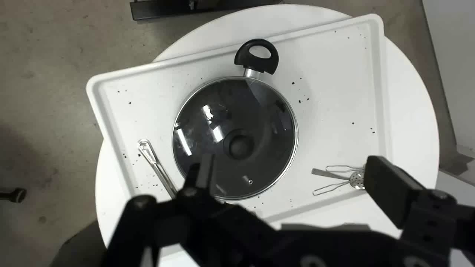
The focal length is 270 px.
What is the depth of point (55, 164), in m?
1.34
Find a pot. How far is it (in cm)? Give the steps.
Pixel: (236, 122)
Edge pixels: (203, 85), (285, 170)
Apparent size = sqrt((285 - 203)**2 + (170 - 85)**2) = 118 px
Real size ~ 23.8 cm
Depth = focal length * real size / apparent size = 270 * 23.8 / 118 = 54.5 cm
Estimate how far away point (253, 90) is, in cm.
53.6
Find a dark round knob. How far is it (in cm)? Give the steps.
Pixel: (241, 144)
Edge pixels: (229, 147), (253, 147)
Apparent size = 253 - 229 = 24 px
Real size ~ 4.8 cm
Depth = focal length * real size / apparent size = 270 * 4.8 / 24 = 54.0 cm
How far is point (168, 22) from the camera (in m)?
1.28
